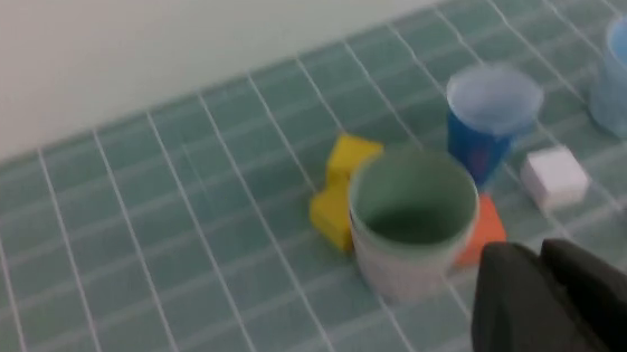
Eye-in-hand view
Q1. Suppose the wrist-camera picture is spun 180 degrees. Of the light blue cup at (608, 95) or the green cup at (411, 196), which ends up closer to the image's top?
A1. the green cup

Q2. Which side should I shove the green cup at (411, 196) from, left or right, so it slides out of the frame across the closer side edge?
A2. left

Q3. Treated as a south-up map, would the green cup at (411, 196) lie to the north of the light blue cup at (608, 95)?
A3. yes

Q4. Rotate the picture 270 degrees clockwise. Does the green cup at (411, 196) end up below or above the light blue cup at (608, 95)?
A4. below

